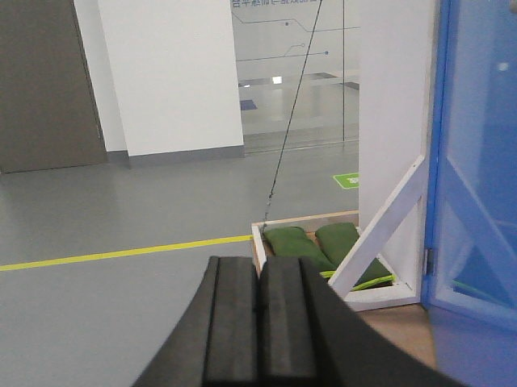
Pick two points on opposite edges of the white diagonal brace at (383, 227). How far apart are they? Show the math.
Actual span: about 8.2 cm
Edges: (372, 219), (392, 234)
Span in the image = sqrt((392 - 372)^2 + (234 - 219)^2) = 25 px
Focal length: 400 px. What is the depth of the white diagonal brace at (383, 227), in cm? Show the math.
Depth = focal length * actual span / span in the image = 400 * 8.2 / 25 = 131.2 cm
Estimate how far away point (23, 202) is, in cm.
282.1
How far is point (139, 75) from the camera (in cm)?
314.5
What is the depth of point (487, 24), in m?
0.902
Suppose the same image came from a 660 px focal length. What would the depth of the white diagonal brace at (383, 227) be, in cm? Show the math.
Depth = focal length * actual span / span in the image = 660 * 8.2 / 25 = 216.5 cm
